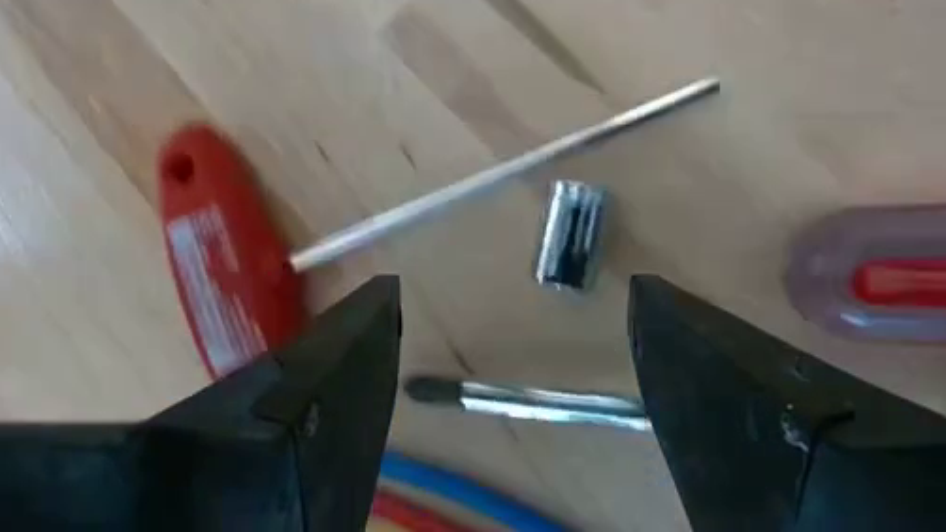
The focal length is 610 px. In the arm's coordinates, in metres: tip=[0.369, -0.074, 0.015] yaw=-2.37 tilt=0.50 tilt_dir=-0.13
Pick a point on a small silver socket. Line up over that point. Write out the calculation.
Small silver socket: pixel (571, 236)
Spot straight below the gripper: (549, 289)
Offset right in the image ≈ 0.006 m
Offset up in the image ≈ 0.012 m
Image right, in the arm's axes = (cos(yaw), sin(yaw)) = (cos(-2.37), sin(-2.37)) = (-0.717, -0.697)
Image up, in the arm's axes = (-sin(yaw), cos(yaw)) = (0.697, -0.717)
Move = offset right × image right + offset up × image up = 0.006 × (-0.717, -0.697) + 0.012 × (0.697, -0.717) = (0.004, -0.013) m
New position = tip + move = (0.369, -0.074) + (0.004, -0.013) = (0.373, -0.087) m
Length of the move = √(0.004² + (-0.013)²) = 0.014 m
Lined up already (within 0.02 m)? 0.014 < 0.02, so yes
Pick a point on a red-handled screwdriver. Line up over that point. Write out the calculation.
Red-handled screwdriver: pixel (935, 278)
Spot straight below the gripper: (549, 289)
Offset right in the image ≈ 0.066 m
Offset up in the image ≈ 0.006 m
Image right, in the arm's axes = (cos(yaw), sin(yaw)) = (cos(-2.37), sin(-2.37)) = (-0.717, -0.697)
Image up, in the arm's axes = (-sin(yaw), cos(yaw)) = (0.697, -0.717)
Move = offset right × image right + offset up × image up = 0.066 × (-0.717, -0.697) + 0.006 × (0.697, -0.717) = (-0.043, -0.050) m
New position = tip + move = (0.369, -0.074) + (-0.043, -0.050) = (0.326, -0.124) m
Length of the move = √((-0.043)² + (-0.050)²) = 0.066 m
Lined up already (within 0.02 m)? 0.066 ≥ 0.02, so no
